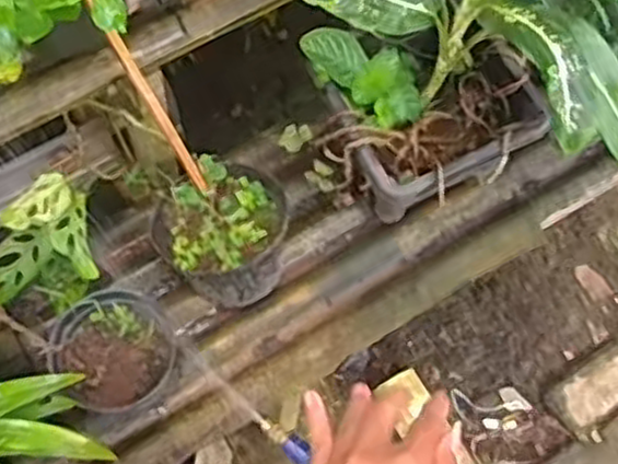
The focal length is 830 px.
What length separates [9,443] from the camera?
829mm

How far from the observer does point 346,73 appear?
106.4 cm

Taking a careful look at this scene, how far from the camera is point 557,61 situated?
81.5cm

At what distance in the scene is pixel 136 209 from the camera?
1.195 m

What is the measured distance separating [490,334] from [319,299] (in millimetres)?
651

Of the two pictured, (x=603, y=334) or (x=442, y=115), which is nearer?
(x=442, y=115)

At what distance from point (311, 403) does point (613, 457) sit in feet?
3.936

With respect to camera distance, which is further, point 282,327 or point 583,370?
point 583,370

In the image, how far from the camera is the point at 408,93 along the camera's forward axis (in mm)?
1091

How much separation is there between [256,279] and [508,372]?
751 mm

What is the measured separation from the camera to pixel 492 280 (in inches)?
67.43

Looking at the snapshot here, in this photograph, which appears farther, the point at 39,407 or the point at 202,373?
the point at 202,373

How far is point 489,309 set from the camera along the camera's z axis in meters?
1.695

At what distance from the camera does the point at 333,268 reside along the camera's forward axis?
116.0 centimetres

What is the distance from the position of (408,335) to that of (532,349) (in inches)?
9.39

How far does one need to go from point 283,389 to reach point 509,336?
0.704 metres

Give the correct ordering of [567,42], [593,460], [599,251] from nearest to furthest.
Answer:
[567,42] < [593,460] < [599,251]

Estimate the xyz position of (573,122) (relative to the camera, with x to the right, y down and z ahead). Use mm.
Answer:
(253, -105, 807)

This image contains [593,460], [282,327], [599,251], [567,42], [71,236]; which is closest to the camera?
[567,42]

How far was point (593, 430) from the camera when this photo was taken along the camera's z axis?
154.8 centimetres

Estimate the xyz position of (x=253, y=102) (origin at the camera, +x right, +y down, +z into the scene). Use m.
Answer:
(-0.126, -0.292, 1.873)

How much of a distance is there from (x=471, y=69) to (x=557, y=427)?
0.782m

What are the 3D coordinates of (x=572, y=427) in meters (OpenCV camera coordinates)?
(0.487, 0.361, 1.561)
